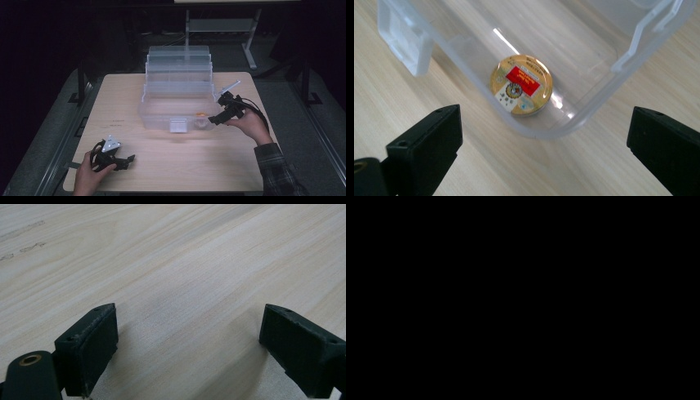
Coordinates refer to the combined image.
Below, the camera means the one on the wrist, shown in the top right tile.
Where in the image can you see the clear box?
(600, 82)

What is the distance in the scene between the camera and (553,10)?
25.7 cm

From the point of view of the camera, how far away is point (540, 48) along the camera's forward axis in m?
0.239

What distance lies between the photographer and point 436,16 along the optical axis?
0.801 ft

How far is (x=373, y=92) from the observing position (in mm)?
211

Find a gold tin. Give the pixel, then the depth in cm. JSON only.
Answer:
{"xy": [520, 84], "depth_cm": 20.7}

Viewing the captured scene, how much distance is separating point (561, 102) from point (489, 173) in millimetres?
117

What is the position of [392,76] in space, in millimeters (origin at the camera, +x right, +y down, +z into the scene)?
(-166, -27, 218)

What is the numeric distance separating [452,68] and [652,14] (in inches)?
11.68

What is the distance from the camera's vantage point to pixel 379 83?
214mm

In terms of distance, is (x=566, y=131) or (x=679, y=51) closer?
(x=566, y=131)

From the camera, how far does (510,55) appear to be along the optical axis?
234mm

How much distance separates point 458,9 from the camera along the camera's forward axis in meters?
0.249

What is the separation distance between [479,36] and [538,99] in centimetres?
12.0

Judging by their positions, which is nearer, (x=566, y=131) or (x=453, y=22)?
(x=566, y=131)

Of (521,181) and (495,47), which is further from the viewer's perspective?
(495,47)

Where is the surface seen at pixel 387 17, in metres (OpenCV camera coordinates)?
(-0.131, -0.076, 0.166)

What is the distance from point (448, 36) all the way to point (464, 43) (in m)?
0.025

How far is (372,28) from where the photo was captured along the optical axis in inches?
9.23
